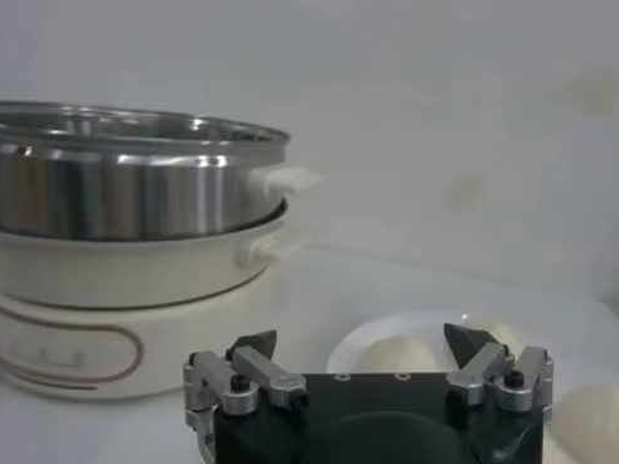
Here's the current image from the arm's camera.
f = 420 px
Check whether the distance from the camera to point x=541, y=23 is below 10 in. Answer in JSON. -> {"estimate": false}
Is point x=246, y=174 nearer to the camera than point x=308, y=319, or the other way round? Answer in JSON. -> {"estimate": "point x=246, y=174"}
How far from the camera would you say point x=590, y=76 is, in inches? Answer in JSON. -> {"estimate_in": 23.0}
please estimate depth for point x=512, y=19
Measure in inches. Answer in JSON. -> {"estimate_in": 23.5}
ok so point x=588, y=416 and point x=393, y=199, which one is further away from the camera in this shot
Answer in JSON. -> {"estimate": "point x=393, y=199"}
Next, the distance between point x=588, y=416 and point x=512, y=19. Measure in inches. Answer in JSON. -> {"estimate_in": 21.5}
